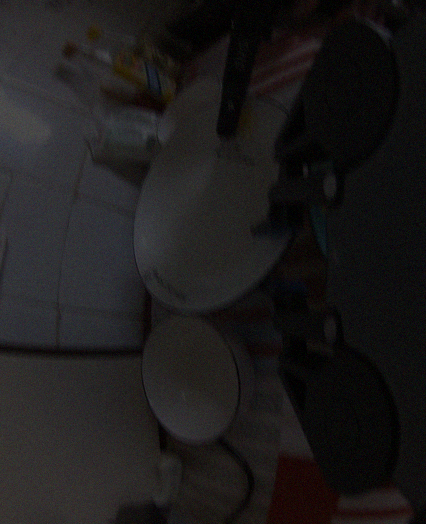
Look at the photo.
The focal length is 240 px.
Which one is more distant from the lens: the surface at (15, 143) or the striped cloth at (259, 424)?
the surface at (15, 143)
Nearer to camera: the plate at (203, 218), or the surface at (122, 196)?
the plate at (203, 218)
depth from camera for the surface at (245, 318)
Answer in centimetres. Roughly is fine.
23 centimetres
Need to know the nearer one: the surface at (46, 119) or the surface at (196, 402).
the surface at (196, 402)
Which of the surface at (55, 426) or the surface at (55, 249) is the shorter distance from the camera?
the surface at (55, 426)
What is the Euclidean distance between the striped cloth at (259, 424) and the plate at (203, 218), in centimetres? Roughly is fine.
20 centimetres
